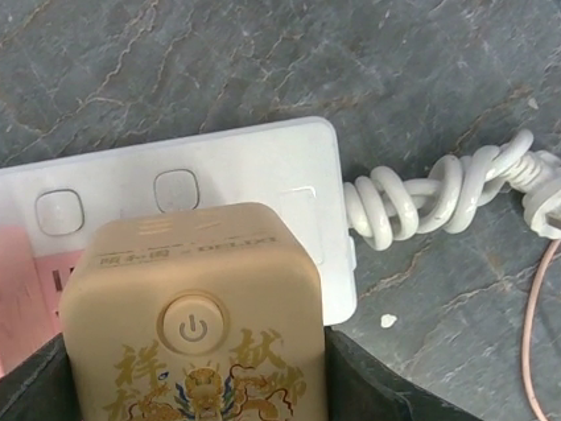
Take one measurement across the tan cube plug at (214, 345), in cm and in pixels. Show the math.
Actual size ≈ 5.4 cm
Endpoints: (71, 366), (322, 331)
Size in pixels = √((322 - 71)² + (366 - 331)²) = 253 px
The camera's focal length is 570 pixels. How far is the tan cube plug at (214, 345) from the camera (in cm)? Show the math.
Distance from the camera = focal length · actual size / size in pixels = 570 · 5.4 / 253 = 12.2 cm
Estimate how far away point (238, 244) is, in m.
0.12
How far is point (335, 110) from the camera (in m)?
0.23
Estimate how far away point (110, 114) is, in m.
0.23
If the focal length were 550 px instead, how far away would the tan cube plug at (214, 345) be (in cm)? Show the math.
Distance from the camera = focal length · actual size / size in pixels = 550 · 5.4 / 253 = 11.7 cm
